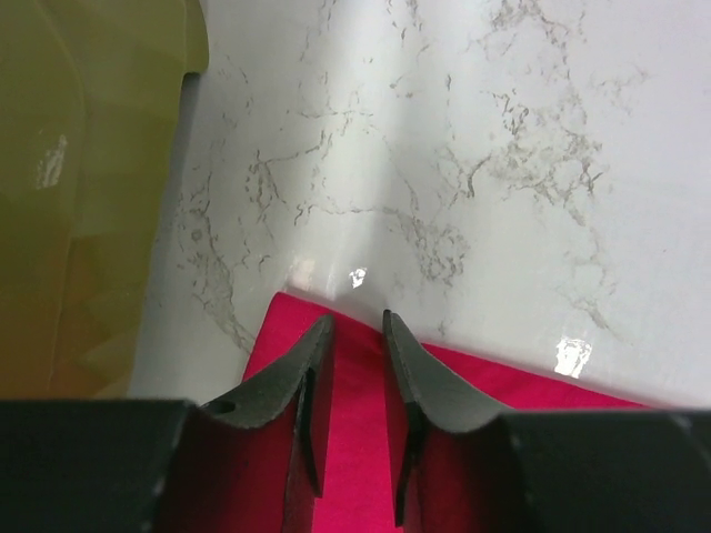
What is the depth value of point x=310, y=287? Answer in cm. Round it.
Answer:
I'd say 16 centimeters.
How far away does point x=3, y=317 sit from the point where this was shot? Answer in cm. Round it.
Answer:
9 centimeters, roughly.
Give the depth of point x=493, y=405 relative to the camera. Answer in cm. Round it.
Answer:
Somewhere near 7 centimeters.
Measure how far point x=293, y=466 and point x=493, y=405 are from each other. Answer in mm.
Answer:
Around 35 millimeters.
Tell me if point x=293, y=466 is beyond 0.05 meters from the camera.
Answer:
Yes
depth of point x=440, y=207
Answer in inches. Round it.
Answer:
Roughly 6 inches from the viewpoint.
